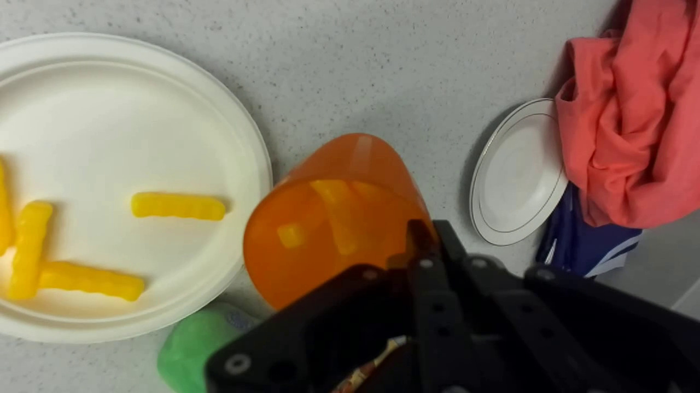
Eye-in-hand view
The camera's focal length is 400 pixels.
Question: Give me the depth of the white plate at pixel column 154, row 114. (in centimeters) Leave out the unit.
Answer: 22.6

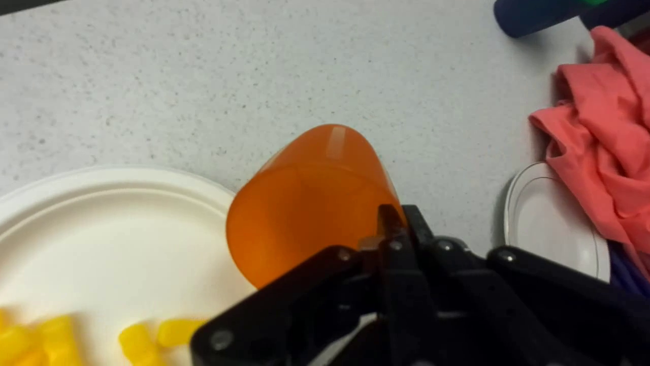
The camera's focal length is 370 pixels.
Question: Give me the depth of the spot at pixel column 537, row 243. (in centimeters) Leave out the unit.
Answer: 36.7

